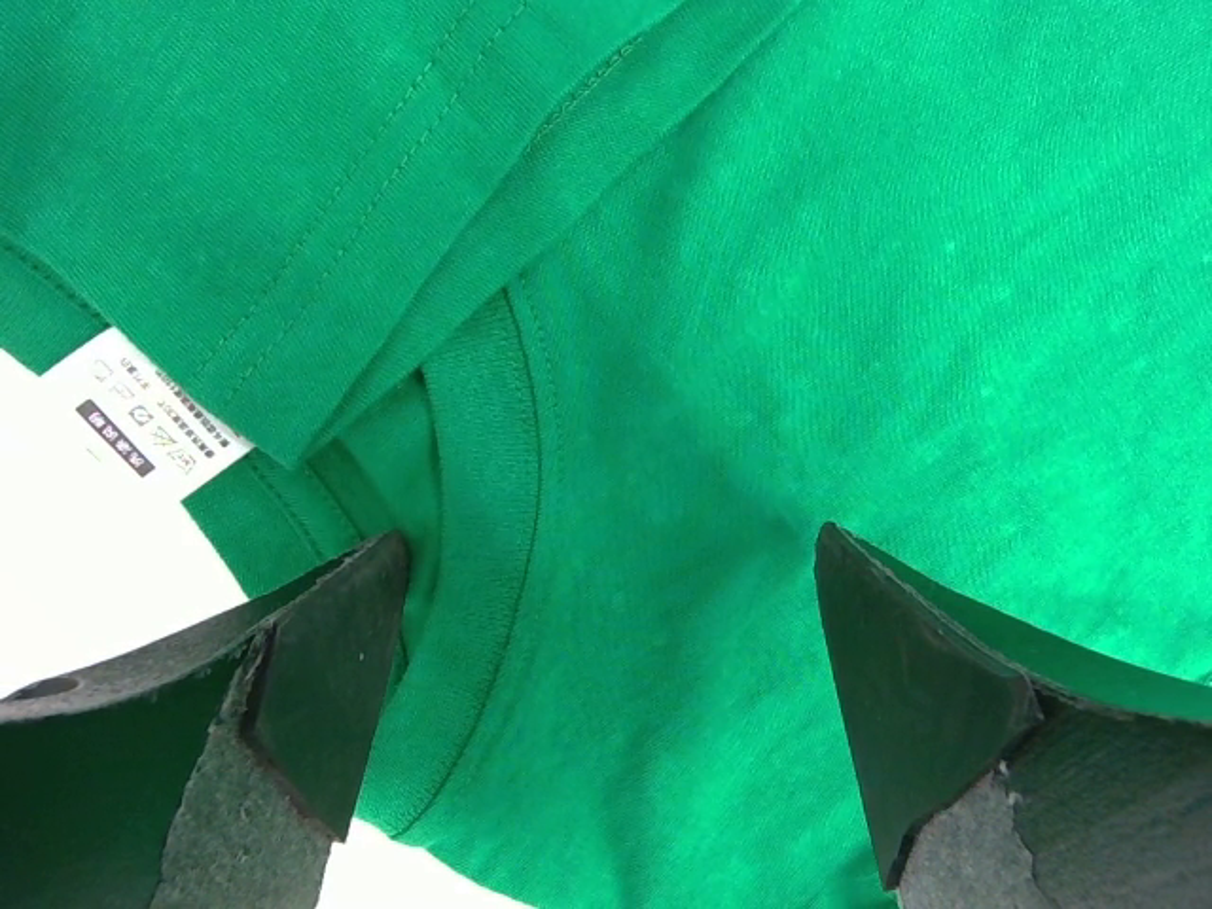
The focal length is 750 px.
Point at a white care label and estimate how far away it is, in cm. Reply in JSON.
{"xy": [133, 415], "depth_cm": 14.0}
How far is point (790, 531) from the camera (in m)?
0.155
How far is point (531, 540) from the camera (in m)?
0.148
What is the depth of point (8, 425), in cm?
13.9
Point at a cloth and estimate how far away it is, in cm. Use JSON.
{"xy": [608, 298], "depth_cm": 13.8}
